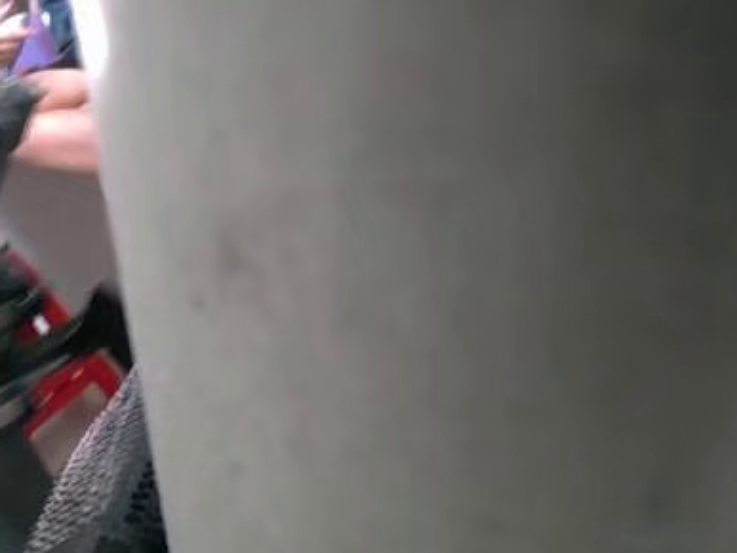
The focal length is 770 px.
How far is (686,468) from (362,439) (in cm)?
2.1

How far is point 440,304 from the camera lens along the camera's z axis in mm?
46

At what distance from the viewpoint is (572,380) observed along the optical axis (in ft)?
0.158

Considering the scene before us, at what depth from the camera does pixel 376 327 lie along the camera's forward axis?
4.8cm

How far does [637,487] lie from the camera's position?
0.053 metres

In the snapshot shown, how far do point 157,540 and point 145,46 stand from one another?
0.041m

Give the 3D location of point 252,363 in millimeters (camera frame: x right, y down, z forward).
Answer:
(-8, 6, 52)

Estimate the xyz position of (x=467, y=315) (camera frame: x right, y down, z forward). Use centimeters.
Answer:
(0.6, 0.2, 4.6)

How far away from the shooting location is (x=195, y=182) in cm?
4.8

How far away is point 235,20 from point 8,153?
18.0 cm

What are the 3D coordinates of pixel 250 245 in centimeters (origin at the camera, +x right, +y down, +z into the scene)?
(-0.7, -0.2, 4.8)

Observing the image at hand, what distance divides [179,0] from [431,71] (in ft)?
0.049

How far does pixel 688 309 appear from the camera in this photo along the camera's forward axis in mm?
46

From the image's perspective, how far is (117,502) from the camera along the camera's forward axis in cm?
6.6

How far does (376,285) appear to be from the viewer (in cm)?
4.6

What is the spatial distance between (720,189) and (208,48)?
0.096ft

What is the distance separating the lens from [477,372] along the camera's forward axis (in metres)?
0.048

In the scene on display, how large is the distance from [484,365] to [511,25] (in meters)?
0.020
